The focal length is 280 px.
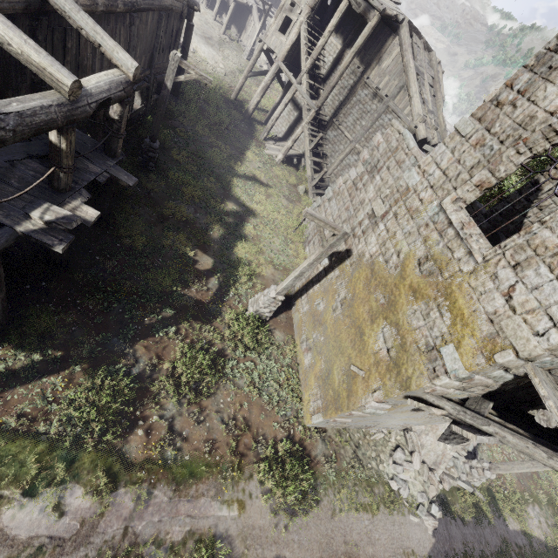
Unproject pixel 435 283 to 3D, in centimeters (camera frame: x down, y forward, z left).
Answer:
(12, 681, -382)

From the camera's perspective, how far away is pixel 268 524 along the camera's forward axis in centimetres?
712

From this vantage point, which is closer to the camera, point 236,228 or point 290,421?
point 290,421

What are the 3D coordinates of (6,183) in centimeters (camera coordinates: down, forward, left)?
(-210, 613, 599)

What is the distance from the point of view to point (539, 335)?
4883 mm

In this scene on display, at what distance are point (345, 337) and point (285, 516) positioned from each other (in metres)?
4.98

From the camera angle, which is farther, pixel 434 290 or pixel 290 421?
pixel 290 421

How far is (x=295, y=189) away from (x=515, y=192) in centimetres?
1283

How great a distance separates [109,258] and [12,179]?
11.7 ft

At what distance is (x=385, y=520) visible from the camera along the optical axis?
859 cm

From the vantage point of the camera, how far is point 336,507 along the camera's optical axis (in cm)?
820

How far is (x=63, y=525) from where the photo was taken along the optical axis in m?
5.44

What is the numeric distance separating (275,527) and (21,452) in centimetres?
609

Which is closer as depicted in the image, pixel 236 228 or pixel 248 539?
pixel 248 539

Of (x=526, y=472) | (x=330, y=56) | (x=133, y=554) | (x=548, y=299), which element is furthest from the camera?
(x=330, y=56)

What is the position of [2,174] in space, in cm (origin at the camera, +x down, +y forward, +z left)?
(-230, 616, 611)

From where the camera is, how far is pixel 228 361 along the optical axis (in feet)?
30.6

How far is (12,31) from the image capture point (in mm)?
4852

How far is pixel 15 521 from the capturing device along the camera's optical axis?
5.18m

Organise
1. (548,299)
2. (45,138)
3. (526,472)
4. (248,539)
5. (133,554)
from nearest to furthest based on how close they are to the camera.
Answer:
(548,299), (133,554), (248,539), (45,138), (526,472)

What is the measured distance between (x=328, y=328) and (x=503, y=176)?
247 inches

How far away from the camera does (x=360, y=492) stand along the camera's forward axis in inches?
347

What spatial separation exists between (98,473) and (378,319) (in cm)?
771
